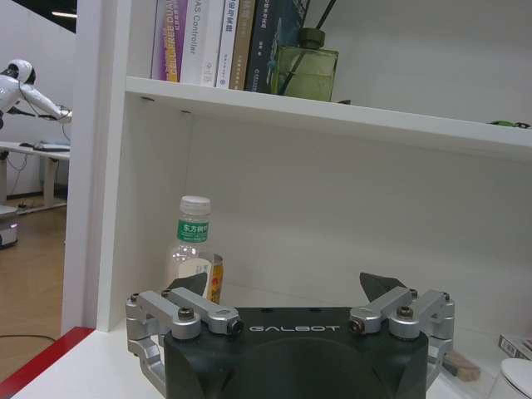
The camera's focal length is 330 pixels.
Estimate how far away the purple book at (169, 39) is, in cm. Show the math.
Real size ~ 4.1 cm
Opposite edges: (154, 38), (183, 41)
Apparent size = sqrt((183 - 154)**2 + (41 - 38)**2) = 29 px
Depth = focal length * real size / apparent size = 330 * 4.1 / 29 = 46.7 cm
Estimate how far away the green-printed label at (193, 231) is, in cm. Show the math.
Real size ~ 4.0 cm
Opposite edges: (177, 230), (207, 232)
Apparent size = sqrt((207 - 177)**2 + (232 - 230)**2) = 30 px
Depth = focal length * real size / apparent size = 330 * 4.0 / 30 = 44.0 cm
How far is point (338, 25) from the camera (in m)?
0.577
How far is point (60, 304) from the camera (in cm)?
183.5
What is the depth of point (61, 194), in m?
4.094
